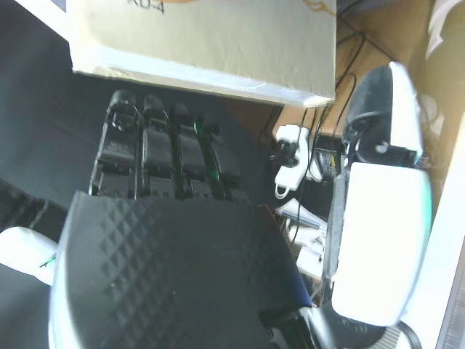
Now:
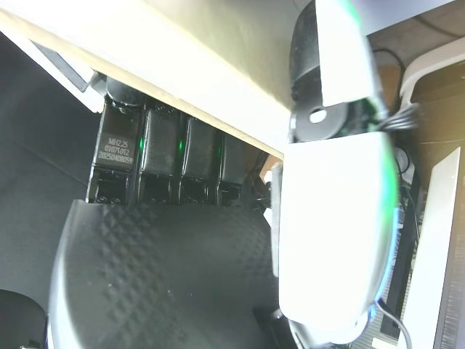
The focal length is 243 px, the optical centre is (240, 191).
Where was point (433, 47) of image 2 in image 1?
out of view
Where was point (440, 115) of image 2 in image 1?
out of view
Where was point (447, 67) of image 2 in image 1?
out of view
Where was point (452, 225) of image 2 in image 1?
out of view
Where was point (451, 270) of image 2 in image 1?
out of view
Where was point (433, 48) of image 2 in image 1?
out of view
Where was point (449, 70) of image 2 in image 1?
out of view
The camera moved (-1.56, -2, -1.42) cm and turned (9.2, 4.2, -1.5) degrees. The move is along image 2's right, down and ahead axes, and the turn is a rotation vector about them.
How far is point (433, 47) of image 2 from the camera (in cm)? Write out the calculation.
Same point in image 1: out of view, so can't triangulate
Estimated depth: about 63.8 cm
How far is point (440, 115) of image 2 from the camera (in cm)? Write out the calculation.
Same point in image 1: out of view, so can't triangulate
Estimated depth: about 60.0 cm
